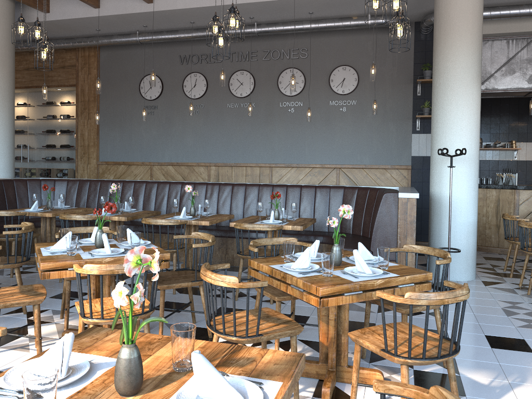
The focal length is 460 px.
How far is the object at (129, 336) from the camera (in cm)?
128.2
